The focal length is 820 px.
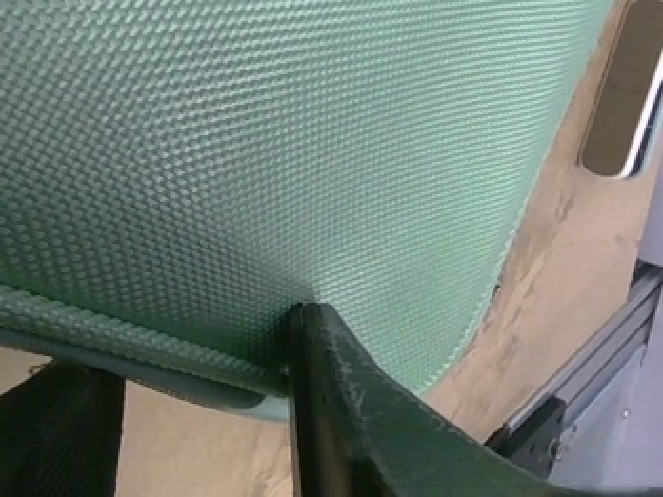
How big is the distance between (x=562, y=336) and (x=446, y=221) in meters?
0.443

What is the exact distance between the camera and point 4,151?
0.332 ft

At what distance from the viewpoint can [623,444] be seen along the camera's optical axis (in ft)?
2.690

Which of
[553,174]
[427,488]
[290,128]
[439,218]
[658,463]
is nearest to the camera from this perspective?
[427,488]

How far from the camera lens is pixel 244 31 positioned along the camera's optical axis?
0.396 feet

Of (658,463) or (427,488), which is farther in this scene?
(658,463)

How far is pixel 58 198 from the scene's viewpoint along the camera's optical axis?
0.355 feet

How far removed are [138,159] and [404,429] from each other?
53mm

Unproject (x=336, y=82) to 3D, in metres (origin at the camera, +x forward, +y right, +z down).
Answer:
(0.137, 0.001, -0.028)

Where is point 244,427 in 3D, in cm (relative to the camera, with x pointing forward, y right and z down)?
(31.0, -3.3, 6.6)

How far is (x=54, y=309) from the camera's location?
0.364ft

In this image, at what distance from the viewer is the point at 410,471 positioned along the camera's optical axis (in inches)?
3.11

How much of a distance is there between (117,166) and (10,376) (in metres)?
0.122

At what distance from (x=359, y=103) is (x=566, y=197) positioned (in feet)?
1.251

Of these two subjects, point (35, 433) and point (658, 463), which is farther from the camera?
point (658, 463)

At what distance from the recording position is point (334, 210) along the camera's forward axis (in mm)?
146

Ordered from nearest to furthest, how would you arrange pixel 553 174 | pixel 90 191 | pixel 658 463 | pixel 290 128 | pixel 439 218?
pixel 90 191
pixel 290 128
pixel 439 218
pixel 553 174
pixel 658 463

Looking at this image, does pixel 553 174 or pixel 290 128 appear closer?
pixel 290 128

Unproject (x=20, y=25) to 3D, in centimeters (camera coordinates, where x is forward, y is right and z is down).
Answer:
(9.8, -3.9, -2.8)

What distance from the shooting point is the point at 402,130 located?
153 millimetres

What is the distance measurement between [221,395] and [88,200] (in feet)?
0.139

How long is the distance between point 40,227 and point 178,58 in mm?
31

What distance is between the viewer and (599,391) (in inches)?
27.39
